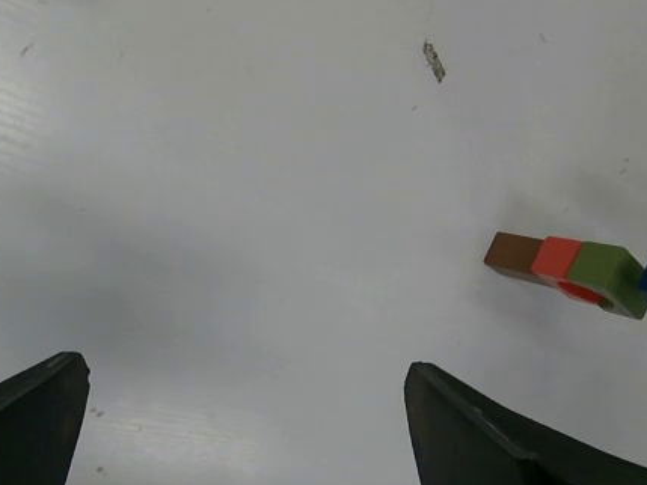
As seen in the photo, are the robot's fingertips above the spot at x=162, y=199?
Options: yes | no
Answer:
no
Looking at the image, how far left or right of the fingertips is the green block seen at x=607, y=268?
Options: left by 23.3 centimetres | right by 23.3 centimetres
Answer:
right by 23.3 centimetres
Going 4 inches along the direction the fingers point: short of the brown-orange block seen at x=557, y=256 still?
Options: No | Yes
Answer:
Yes
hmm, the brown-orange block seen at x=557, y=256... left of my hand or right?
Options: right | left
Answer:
right
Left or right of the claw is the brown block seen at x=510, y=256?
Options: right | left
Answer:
right
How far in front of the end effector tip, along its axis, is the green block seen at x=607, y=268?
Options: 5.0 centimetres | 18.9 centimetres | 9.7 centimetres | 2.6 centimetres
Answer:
18.9 centimetres
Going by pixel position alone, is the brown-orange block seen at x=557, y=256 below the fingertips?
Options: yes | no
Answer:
no
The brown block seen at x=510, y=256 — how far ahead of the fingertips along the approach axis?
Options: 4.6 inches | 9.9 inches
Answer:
9.9 inches
